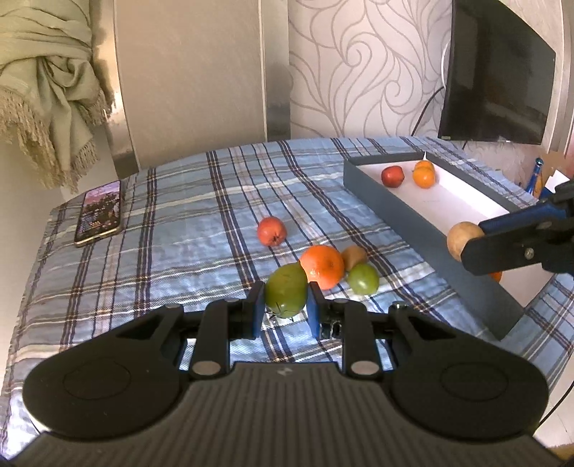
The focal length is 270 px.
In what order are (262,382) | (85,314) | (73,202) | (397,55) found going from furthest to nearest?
1. (397,55)
2. (73,202)
3. (85,314)
4. (262,382)

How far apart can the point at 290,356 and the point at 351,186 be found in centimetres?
25.4

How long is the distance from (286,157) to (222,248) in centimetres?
22.9

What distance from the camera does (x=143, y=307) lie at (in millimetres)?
212

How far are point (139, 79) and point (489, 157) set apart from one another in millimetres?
1267

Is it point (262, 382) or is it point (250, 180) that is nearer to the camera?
point (262, 382)

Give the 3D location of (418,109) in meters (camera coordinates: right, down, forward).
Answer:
(0.396, -0.348, 0.679)

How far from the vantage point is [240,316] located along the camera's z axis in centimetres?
10.9

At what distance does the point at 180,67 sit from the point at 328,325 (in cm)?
51.9

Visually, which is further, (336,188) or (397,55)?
(397,55)

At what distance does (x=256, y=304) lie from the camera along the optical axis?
11.4cm

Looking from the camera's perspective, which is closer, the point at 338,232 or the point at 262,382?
the point at 262,382

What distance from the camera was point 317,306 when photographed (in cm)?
11.2

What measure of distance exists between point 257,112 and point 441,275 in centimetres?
46.0

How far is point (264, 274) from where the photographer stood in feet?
0.814

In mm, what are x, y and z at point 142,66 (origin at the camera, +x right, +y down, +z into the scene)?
(-276, -306, 394)

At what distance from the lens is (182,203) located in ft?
1.160

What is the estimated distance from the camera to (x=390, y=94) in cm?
63.2

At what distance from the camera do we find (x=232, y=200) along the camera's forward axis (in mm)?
358

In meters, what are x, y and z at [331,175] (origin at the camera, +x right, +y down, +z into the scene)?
(0.070, -0.079, 0.411)

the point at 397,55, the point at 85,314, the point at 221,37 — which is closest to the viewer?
the point at 85,314

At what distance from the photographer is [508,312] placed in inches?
5.88

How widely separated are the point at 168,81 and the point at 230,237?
1.194 feet
